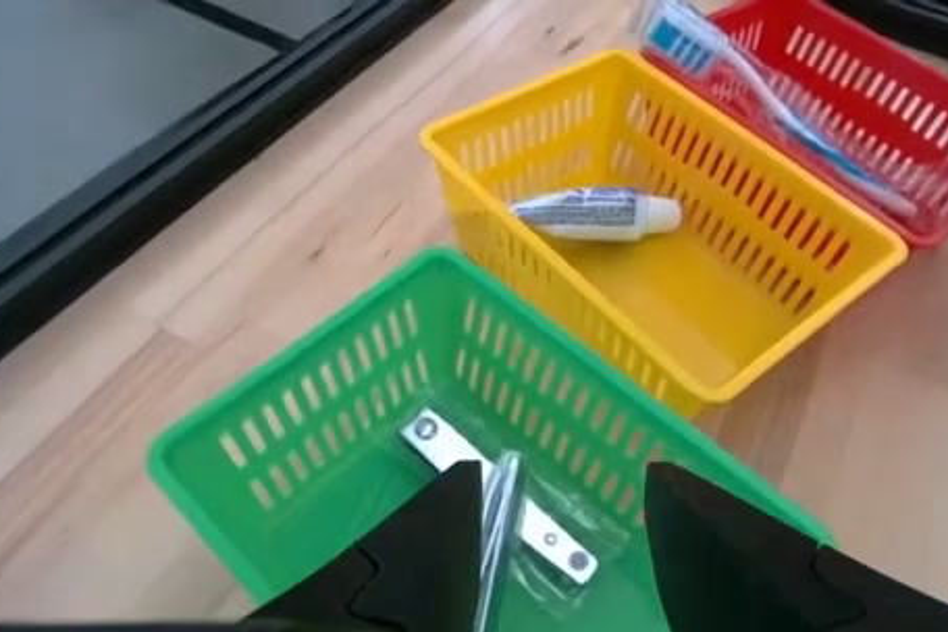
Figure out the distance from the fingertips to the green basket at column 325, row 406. I estimate 4.9 inches.
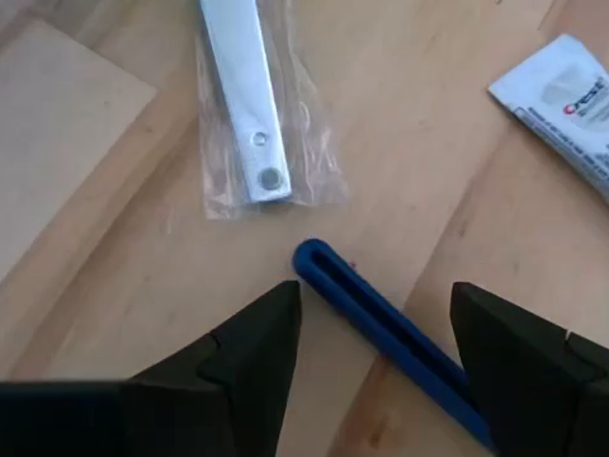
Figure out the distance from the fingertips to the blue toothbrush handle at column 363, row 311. I estimate 0.2 inches.
